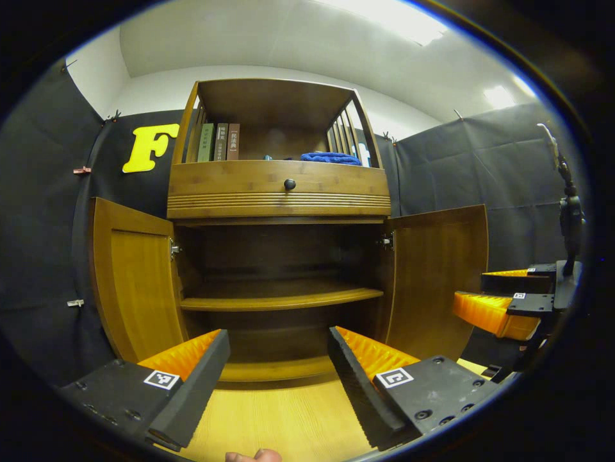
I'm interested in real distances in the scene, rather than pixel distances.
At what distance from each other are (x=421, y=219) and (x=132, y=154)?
1.209 meters

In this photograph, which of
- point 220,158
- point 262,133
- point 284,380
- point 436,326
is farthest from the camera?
point 262,133

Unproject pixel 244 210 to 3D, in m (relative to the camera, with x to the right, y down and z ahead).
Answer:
(-0.137, -0.051, 0.431)

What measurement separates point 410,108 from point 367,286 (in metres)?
2.489

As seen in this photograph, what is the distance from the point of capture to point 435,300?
330mm

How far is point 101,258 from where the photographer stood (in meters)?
0.128

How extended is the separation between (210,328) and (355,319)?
0.598 m

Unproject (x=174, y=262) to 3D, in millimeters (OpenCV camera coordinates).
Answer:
(-303, 83, 394)

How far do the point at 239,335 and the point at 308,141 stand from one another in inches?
42.39

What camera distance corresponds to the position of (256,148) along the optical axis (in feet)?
2.799

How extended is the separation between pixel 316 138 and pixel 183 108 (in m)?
0.839

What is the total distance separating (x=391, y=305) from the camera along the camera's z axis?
47.3 centimetres

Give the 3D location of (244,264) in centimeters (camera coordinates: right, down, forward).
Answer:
(-24.6, 14.8, 76.9)

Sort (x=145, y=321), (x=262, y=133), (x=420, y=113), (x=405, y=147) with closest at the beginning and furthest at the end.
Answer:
1. (x=145, y=321)
2. (x=262, y=133)
3. (x=405, y=147)
4. (x=420, y=113)

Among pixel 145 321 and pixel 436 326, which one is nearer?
pixel 145 321

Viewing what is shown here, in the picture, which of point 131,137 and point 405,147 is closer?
point 131,137

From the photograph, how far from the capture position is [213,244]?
74.1cm

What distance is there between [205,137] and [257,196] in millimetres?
445

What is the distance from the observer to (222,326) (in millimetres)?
734

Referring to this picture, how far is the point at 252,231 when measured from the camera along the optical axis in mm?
791

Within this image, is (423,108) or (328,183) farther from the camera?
(423,108)

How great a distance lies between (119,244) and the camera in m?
0.171

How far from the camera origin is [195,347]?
10.0cm
